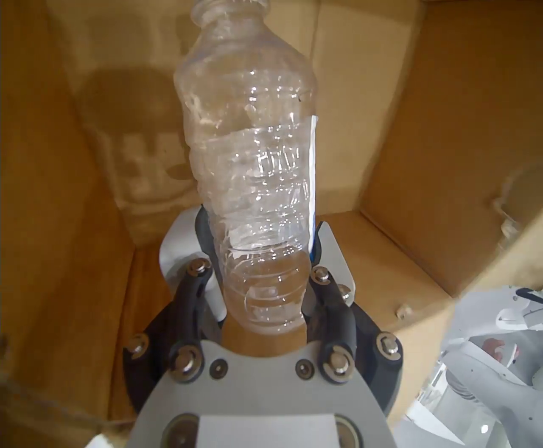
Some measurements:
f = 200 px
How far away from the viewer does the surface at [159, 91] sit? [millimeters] 157 mm
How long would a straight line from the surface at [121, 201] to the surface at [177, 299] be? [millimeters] 161 mm
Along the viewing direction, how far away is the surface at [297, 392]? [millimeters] 54 mm
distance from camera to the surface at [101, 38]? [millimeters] 126 mm
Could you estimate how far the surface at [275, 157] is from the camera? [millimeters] 90 mm
